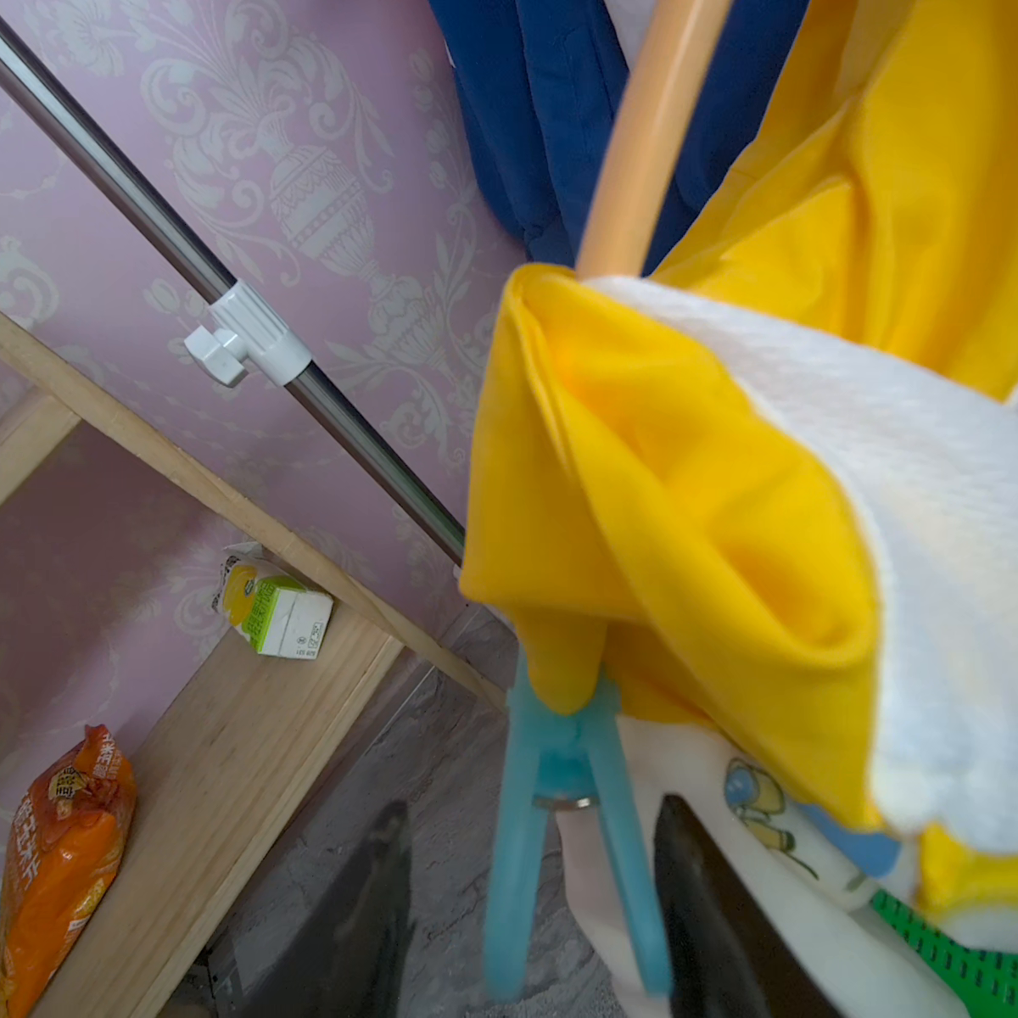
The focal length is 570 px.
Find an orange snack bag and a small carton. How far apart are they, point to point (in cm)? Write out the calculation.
Orange snack bag: pixel (74, 814), depth ≈ 35.7 cm
Small carton: pixel (277, 612), depth ≈ 38.3 cm
Difference in the image plane ≈ 16.3 cm
Depth difference = 38.3 − 35.7 = 2.6 cm
Total distance = √(difference in the image plane² + depth difference²) = √(16.3² + 2.6²) = 16.5 cm
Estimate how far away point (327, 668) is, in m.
0.393
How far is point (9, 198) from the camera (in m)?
0.386
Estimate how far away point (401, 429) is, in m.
0.596
